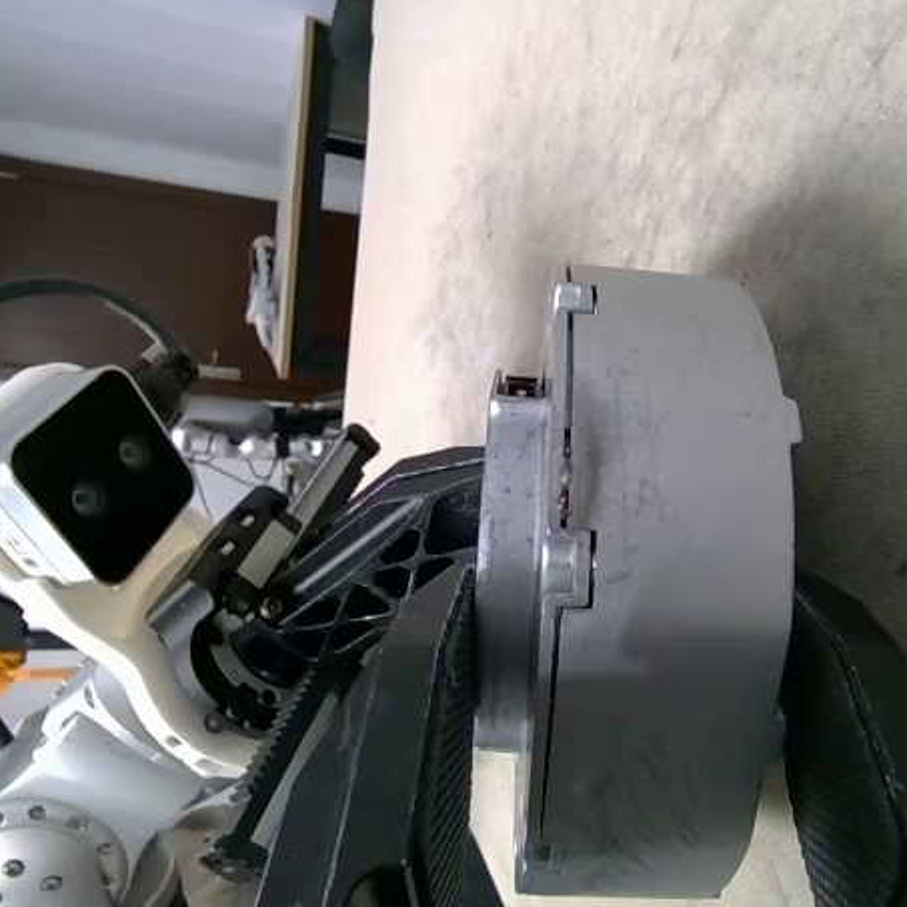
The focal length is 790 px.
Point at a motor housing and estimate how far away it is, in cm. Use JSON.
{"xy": [673, 597], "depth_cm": 7.8}
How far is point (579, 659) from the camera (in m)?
0.078
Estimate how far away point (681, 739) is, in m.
0.080
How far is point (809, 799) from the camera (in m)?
0.078
